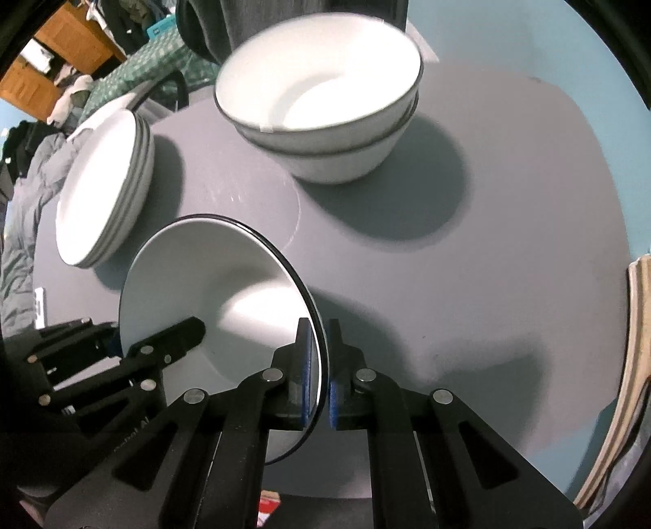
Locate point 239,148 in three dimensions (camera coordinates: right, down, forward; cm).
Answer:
(-7.9, -12.0, 23.4)

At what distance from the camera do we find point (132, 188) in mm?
218

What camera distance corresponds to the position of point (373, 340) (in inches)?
7.45

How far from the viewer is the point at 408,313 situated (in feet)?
0.611

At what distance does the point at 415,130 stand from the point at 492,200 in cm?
9.6

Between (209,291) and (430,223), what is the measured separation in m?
0.176

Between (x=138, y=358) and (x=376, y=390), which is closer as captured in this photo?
(x=376, y=390)

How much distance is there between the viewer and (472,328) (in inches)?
6.83

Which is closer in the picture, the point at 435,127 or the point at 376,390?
the point at 376,390

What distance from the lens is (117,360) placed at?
0.786 ft

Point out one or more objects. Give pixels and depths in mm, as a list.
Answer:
- grey round table (508, 252): 173 mm

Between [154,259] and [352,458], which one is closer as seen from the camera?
[154,259]

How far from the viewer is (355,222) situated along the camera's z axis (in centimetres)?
20.3

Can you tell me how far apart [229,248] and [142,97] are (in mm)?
580

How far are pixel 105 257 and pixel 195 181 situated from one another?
0.481ft

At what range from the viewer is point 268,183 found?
0.222 metres

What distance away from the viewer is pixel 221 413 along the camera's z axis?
66 millimetres

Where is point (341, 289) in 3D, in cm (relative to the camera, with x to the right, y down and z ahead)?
(2.0, 1.9, 19.9)
